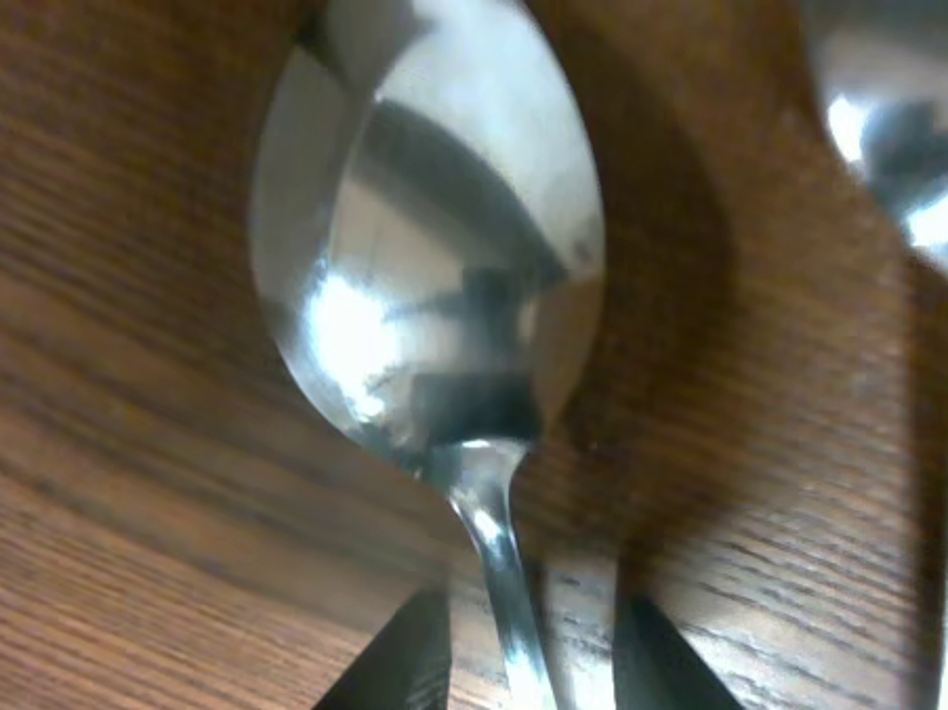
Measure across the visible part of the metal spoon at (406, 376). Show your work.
Physical span ~ 3.8 cm
Edges: (293, 376), (576, 376)
Span in pixels = 576 - 293 = 283 px
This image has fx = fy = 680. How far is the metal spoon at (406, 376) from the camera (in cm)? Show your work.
Depth = focal length * physical span / span in pixels = 680 * 3.8 / 283 = 9.1 cm
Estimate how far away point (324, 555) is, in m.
0.10
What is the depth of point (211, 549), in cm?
9.9
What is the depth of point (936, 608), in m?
0.10
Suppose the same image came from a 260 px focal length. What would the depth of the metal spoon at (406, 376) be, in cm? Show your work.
Depth = focal length * physical span / span in pixels = 260 * 3.8 / 283 = 3.5 cm
